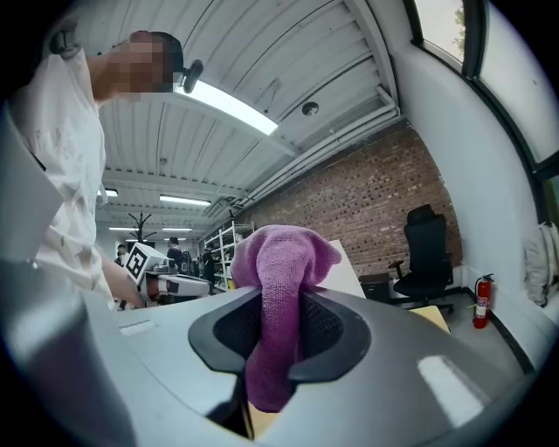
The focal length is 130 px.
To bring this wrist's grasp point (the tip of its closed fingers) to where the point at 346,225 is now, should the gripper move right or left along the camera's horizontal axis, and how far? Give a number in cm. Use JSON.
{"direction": "right", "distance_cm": 102.9}

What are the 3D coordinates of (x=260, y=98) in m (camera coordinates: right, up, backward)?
(-0.255, 1.533, -1.293)

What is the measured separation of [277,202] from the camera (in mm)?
3040

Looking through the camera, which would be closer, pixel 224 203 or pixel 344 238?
pixel 344 238

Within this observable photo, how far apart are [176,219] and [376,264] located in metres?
5.521

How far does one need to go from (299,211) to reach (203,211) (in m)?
3.288

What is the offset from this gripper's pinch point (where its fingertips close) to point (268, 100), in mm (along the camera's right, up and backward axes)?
(-153, 1594, -1244)

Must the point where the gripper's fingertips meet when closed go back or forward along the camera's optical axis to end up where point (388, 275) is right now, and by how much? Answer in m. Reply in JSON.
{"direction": "forward", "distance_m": 1.226}

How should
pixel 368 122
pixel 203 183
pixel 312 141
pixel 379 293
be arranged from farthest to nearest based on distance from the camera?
pixel 203 183 → pixel 312 141 → pixel 368 122 → pixel 379 293

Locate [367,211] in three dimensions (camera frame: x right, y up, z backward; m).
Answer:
(1.257, 0.125, -1.723)

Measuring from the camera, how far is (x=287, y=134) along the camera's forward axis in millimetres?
1977

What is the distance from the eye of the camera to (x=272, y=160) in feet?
8.422

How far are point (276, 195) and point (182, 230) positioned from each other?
3.932 metres

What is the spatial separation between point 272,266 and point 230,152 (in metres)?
2.558

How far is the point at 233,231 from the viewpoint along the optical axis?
309.7 centimetres

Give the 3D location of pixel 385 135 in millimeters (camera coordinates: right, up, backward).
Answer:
(1586, 1285, -1481)

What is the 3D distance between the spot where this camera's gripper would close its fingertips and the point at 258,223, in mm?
3440

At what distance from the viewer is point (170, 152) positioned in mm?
1704

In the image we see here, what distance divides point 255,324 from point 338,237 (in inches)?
85.34

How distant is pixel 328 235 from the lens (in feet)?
7.015

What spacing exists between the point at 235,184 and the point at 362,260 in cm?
318.9

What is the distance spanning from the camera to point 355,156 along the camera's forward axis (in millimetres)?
1849

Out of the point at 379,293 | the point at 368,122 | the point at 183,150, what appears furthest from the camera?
the point at 183,150

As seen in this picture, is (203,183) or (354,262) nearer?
(354,262)

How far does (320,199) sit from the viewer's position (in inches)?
89.96

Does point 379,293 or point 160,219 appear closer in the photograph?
point 379,293

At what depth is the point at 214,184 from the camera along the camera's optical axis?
299.0 centimetres
